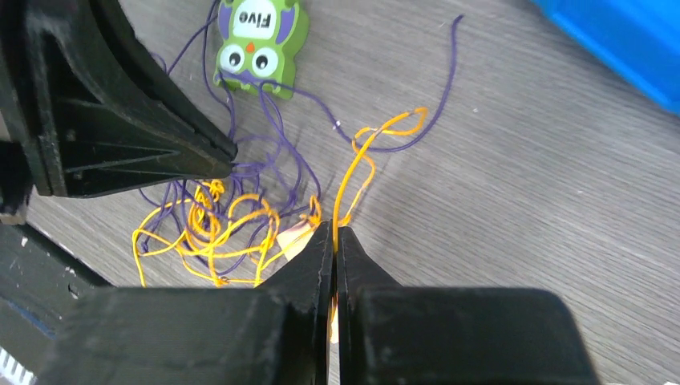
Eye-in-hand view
Question: distance from camera to the spot at (129, 58)? Roughly is fine.
Answer: 137 millimeters.

Question: Camera-to-spot at (632, 336) range? Roughly is fine.
Answer: 180 millimeters.

Question: Measure the spot at (111, 83) to the spot at (129, 58), straight line. Roughly is fine.
Answer: 22 millimeters.

Question: How far away from the viewer does the spot at (134, 129) sit? Roughly is fine.
Answer: 151 millimeters.

Question: How far does the camera sit from the spot at (506, 268)? Roughly is fine.
Answer: 195 millimeters.

Question: Is the spot at (296, 95) nearer to the camera than the spot at (30, 87), or the other way round?
Answer: The spot at (30, 87).

Question: distance between the spot at (506, 268) and the spot at (296, 95)? Roughly is fine.
Answer: 165 millimeters.

